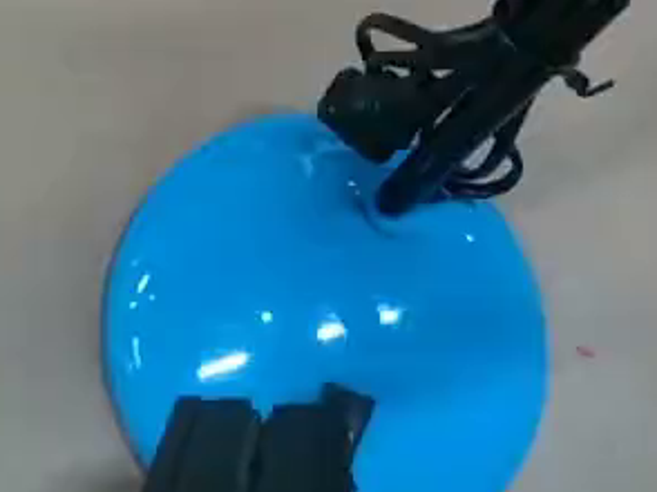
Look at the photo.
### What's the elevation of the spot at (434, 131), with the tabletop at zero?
About 2.8 inches

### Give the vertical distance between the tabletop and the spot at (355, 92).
About 2.4 inches

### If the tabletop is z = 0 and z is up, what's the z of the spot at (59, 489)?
About 0.0 inches

